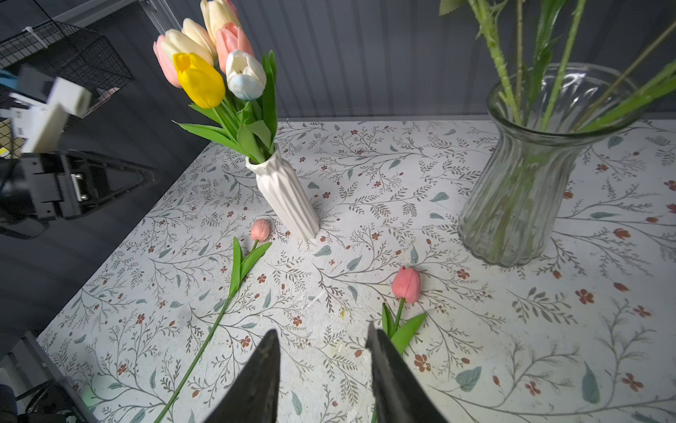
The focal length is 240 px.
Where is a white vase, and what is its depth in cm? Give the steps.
Position in the image: (278, 181)
Edges: (269, 203), (301, 185)
Apparent span = √((301 − 269)² + (203 − 185)²) = 37 px
Physical span ≈ 5.6 cm
Depth = focal length × physical span / apparent span = 240 × 5.6 / 37 = 36.3 cm
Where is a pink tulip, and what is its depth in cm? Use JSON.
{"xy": [407, 279], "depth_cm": 32.1}
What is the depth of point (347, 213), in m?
0.461
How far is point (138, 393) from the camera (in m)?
0.375
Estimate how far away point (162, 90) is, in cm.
68.8
